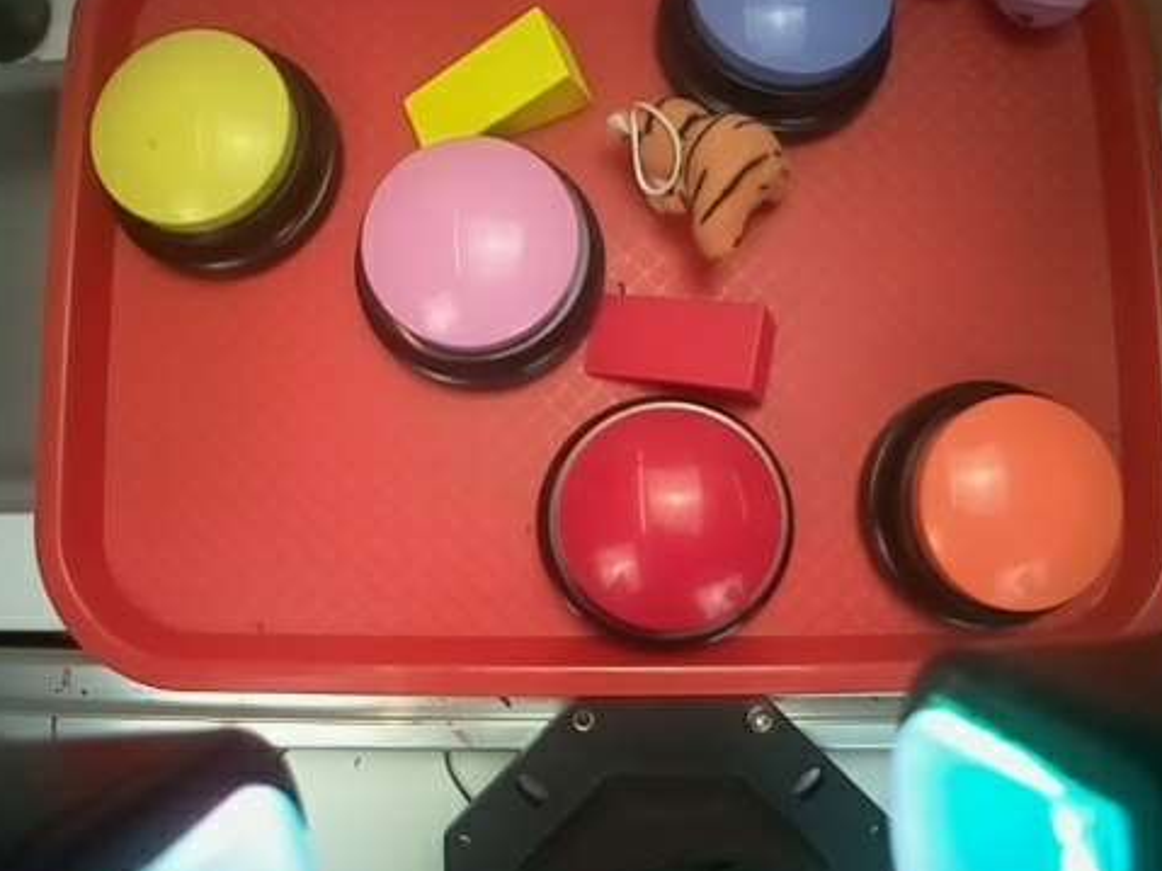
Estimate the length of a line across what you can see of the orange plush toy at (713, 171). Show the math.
Physical size ≈ 5.2 cm
Edges: (641, 102), (753, 209)
Apparent size = √((753 - 641)² + (209 - 102)²) = 155 px
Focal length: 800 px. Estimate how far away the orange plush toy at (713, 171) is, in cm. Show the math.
Distance = focal length × physical size / apparent size = 800 × 5.2 / 155 = 26.8 cm
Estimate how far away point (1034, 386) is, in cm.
29.3
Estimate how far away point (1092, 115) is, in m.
0.299
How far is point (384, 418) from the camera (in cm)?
28.7
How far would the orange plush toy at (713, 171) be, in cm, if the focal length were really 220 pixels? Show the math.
Distance = focal length × physical size / apparent size = 220 × 5.2 / 155 = 7.4 cm
